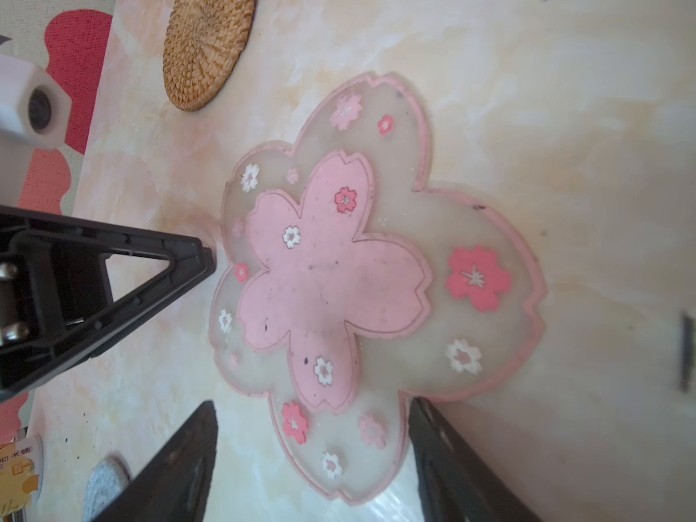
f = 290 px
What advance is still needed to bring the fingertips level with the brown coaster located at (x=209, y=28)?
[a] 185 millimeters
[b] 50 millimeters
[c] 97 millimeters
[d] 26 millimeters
[a]

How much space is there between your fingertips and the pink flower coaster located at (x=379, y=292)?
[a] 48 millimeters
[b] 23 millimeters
[a]

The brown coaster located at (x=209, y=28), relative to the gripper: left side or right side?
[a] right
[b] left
[b]

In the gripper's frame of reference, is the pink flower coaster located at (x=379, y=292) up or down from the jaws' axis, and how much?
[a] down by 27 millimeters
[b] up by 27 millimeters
[b]

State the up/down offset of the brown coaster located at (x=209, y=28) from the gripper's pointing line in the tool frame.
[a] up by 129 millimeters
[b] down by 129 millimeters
[a]

